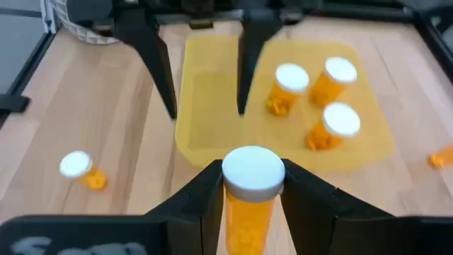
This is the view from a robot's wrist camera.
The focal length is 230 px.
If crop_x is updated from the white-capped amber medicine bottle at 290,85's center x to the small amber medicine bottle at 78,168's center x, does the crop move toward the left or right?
left

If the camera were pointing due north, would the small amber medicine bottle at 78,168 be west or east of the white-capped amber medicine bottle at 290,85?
west

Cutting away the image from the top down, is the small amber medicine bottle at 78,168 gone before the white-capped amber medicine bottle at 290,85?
no

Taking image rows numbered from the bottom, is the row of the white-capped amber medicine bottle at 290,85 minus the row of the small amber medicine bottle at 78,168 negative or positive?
positive

